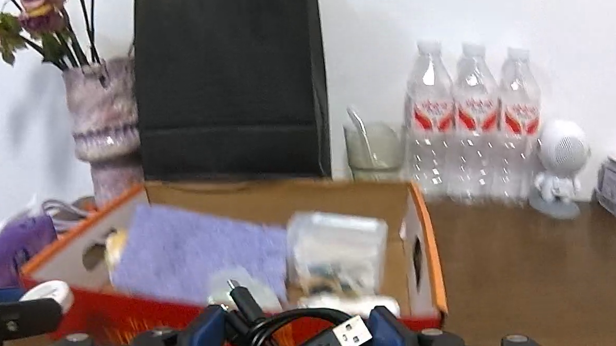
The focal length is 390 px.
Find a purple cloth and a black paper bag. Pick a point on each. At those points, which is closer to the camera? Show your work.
Purple cloth: pixel (172, 254), depth ≈ 30.5 cm
Black paper bag: pixel (230, 62), depth ≈ 44.3 cm
Depths: 30.5 < 44.3
Closer to the camera: purple cloth
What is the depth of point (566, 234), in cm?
41.1
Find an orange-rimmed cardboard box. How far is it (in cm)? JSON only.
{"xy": [111, 315], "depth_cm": 24.9}
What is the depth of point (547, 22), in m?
0.418
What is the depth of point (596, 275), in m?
0.322
